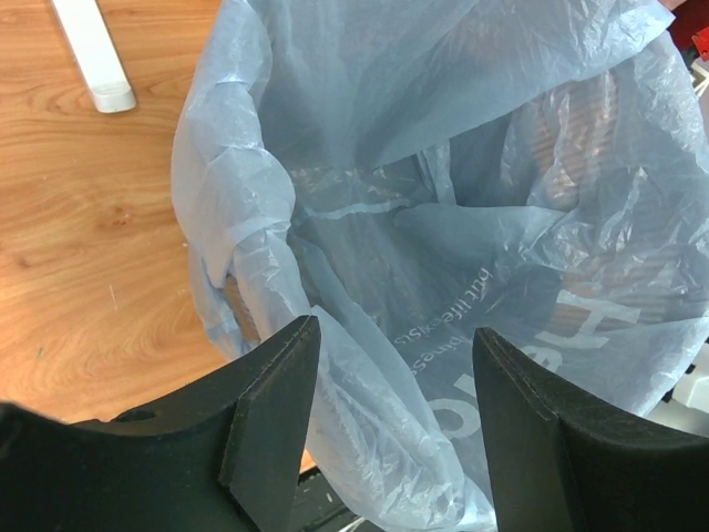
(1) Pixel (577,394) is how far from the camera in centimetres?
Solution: The camera is 9 cm from pixel (577,394).
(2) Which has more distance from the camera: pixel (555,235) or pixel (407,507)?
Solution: Pixel (555,235) is deeper.
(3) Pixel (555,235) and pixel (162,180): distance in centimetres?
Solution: About 33 cm.
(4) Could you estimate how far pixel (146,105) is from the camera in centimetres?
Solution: Close to 43 cm.
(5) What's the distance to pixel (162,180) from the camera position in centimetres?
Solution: That's 43 cm.
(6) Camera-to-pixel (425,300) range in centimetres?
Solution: 38 cm or so.
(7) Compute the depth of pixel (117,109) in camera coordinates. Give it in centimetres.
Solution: Estimated at 40 cm.
